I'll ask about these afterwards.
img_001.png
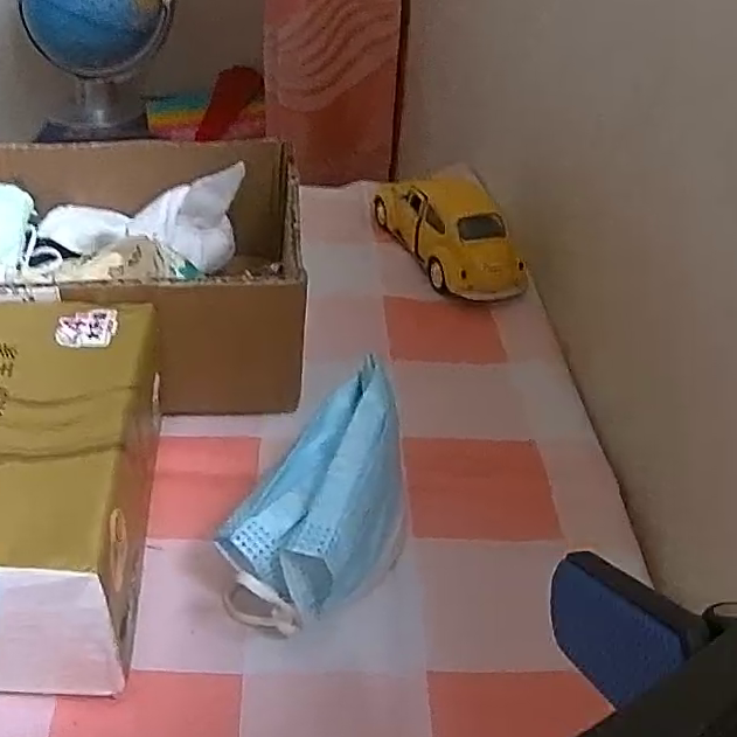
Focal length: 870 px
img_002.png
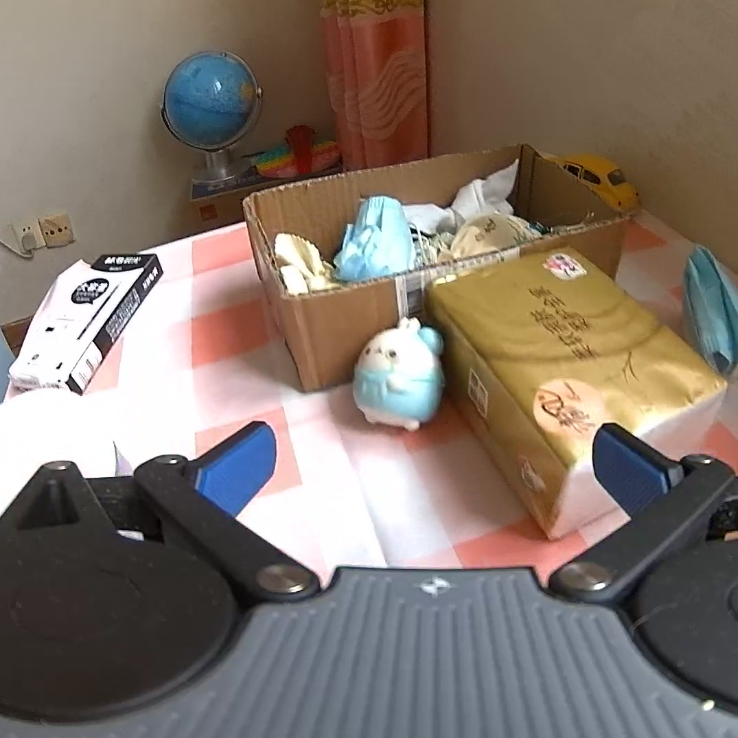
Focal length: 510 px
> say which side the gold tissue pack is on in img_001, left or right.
left
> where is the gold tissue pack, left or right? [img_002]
right
